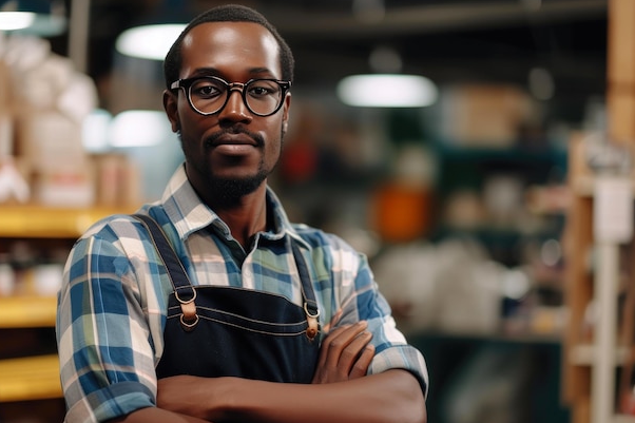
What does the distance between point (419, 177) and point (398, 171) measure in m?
0.40

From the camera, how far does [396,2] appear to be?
32.5 ft

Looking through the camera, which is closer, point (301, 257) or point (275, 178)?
point (301, 257)

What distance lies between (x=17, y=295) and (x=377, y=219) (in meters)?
7.57

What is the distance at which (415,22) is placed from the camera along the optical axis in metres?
9.97

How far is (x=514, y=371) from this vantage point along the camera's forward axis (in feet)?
24.0

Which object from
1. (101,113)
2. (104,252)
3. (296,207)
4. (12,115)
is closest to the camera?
(104,252)

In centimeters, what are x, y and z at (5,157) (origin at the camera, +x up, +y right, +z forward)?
(21, -121, 390)

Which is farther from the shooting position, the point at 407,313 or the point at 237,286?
the point at 407,313

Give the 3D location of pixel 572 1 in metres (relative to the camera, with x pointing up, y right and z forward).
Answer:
(1.90, 2.31, 9.14)

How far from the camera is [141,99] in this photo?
7.58 meters

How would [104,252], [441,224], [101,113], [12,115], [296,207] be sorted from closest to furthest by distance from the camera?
[104,252], [12,115], [101,113], [441,224], [296,207]

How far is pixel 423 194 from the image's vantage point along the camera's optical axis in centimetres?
1073

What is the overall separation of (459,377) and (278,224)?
5760 mm

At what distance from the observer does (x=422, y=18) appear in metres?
9.82

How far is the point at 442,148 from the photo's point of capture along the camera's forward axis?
9.18m

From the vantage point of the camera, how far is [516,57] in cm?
1193

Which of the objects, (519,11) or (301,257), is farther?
(519,11)

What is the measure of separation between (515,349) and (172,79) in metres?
5.76

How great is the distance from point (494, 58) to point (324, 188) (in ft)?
8.40

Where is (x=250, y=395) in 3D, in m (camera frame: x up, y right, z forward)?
(-0.32, -0.12, 1.77)

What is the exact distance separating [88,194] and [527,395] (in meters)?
4.16

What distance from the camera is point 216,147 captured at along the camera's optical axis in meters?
1.88
